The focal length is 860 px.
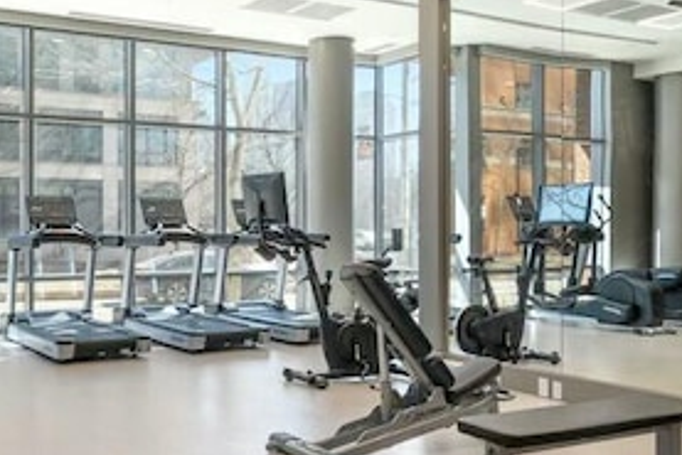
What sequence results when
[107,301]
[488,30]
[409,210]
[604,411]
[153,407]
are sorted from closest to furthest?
[604,411] → [153,407] → [488,30] → [107,301] → [409,210]

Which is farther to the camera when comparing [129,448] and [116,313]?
[116,313]

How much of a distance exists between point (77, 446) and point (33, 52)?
22.7 feet

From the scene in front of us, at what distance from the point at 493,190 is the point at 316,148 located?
362cm

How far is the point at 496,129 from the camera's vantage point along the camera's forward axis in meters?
8.45

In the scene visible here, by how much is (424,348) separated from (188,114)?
307 inches

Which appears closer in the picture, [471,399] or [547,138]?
[471,399]

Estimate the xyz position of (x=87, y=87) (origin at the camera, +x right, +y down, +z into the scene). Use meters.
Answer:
(-3.20, -1.77, 10.61)

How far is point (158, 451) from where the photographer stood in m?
4.60

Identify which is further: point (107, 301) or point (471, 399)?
point (107, 301)

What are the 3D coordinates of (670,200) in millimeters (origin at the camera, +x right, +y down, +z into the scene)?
(3058, -243, 8637)

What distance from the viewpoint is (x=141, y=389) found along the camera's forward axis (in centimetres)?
634

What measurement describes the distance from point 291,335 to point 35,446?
4397 mm

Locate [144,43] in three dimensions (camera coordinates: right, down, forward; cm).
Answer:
(-258, -241, 1112)

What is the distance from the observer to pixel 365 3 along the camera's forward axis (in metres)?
10.1

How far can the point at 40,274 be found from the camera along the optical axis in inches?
397

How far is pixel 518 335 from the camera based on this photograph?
676cm

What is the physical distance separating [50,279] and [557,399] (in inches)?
249

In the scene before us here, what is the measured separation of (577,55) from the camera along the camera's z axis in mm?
8837

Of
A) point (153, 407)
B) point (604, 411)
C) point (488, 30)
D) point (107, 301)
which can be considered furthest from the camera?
point (107, 301)

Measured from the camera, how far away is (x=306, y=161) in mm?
12016

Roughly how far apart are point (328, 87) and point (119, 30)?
282 cm

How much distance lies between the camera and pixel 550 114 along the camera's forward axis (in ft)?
28.3
